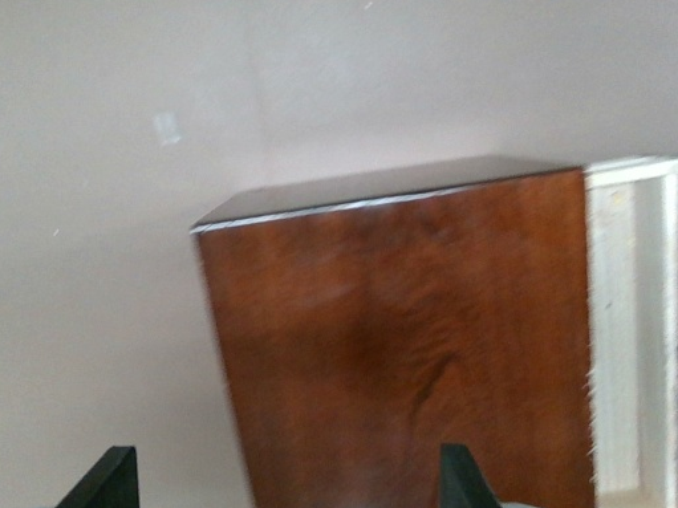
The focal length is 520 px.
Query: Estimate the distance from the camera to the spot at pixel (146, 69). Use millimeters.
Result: 497
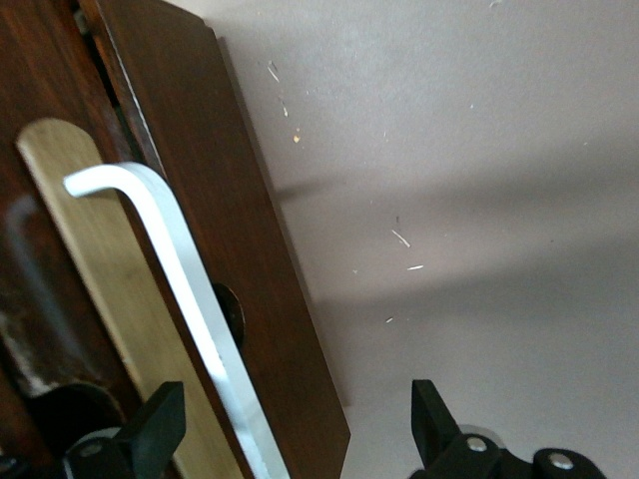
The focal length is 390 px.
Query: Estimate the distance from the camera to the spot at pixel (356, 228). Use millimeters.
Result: 278
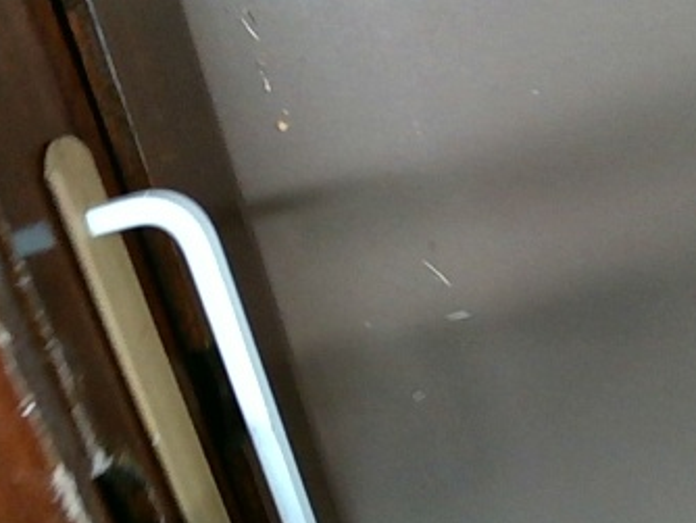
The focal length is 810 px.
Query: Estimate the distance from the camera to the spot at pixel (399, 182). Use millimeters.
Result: 378
